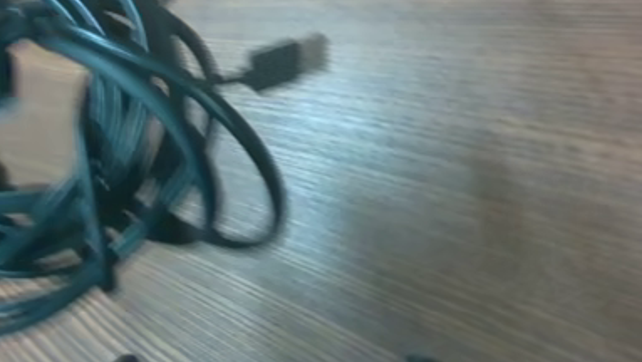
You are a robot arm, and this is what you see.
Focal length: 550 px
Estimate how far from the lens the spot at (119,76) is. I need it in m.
0.120 m
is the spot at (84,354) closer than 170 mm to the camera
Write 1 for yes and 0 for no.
0
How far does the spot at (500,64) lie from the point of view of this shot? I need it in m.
0.213 m
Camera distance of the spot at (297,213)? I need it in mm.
246 mm
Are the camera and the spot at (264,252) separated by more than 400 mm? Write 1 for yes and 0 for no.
0
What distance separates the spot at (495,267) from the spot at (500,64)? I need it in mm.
78 mm
